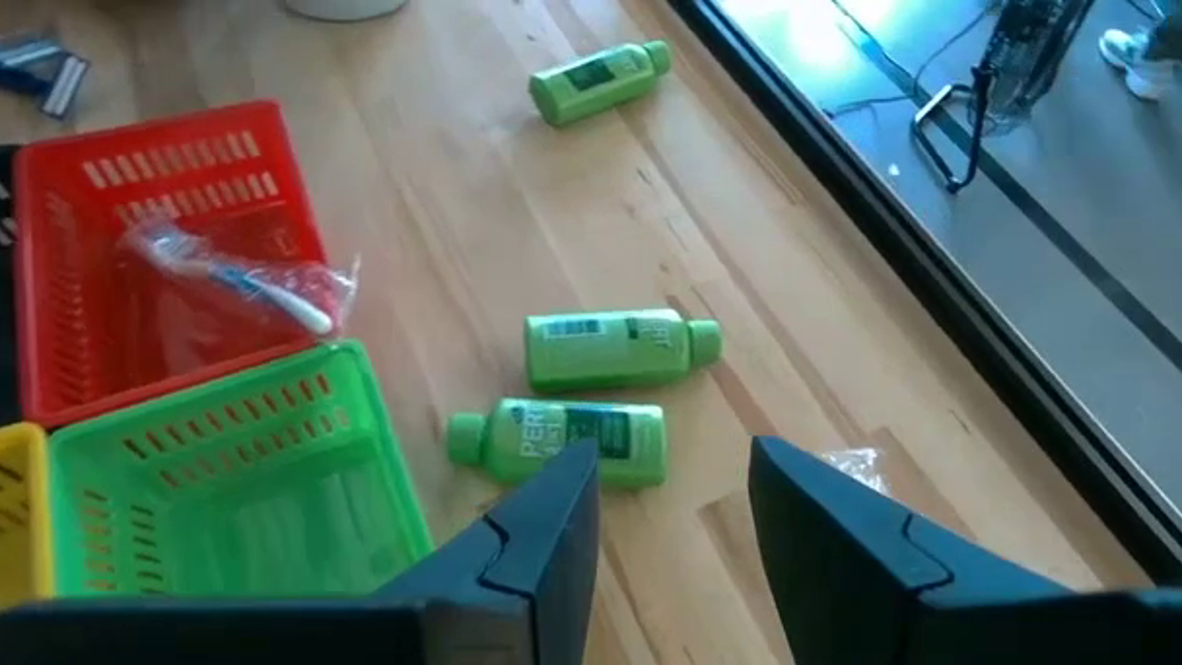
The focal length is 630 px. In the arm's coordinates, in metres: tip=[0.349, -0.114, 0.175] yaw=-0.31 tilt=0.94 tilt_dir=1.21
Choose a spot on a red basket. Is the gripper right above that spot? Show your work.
Red basket: pixel (131, 331)
Where the gripper would land: (622, 632)
Error right in the image: about -0.243 m
Error up in the image: about 0.128 m
Image right, in the arm's axes = (cos(yaw), sin(yaw)) = (cos(-0.31), sin(-0.31)) = (0.952, -0.305)
Image up, in the arm's axes = (-sin(yaw), cos(yaw)) = (0.305, 0.952)
Move = error right * image right + error up * image up = -0.243 * (0.952, -0.305) + 0.128 * (0.305, 0.952) = (-0.192, 0.196) m
New position = tip + move = (0.349, -0.114) + (-0.192, 0.196) = (0.157, 0.082) m
Distance to move = sqrt((-0.192)^2 + 0.196^2) = 0.274 m
Lined up (within 0.02 m)? 0.274 >= 0.02, so no
